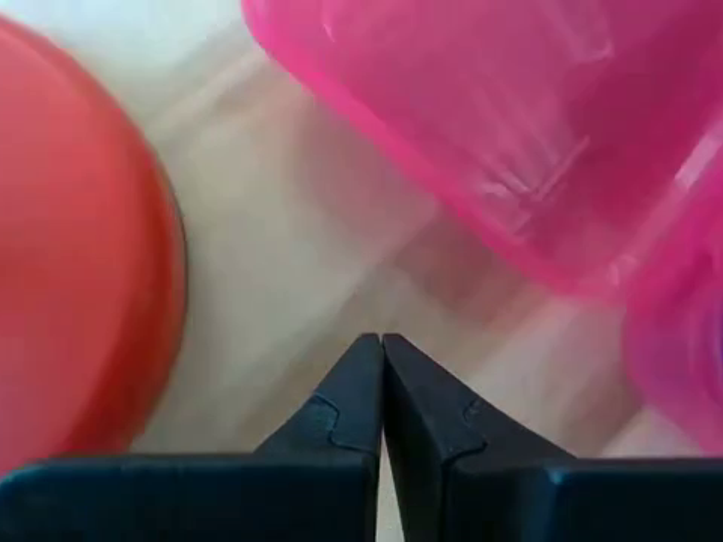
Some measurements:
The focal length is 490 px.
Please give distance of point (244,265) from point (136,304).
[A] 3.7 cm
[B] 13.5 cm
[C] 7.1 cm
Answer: A
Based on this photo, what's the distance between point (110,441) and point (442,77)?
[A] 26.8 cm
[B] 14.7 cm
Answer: B
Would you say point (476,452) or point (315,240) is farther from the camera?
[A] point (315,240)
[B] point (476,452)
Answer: A
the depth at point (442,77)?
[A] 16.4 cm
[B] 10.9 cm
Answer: A
